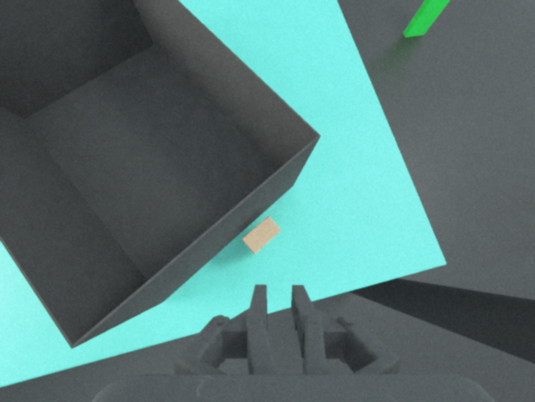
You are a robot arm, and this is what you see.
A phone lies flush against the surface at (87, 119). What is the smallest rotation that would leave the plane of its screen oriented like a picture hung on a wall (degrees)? 90
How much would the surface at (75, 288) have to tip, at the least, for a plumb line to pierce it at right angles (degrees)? 90
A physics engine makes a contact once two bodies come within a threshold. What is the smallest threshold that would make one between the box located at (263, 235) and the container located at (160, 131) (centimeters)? 1.2
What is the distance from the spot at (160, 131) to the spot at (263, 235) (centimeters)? 22.0
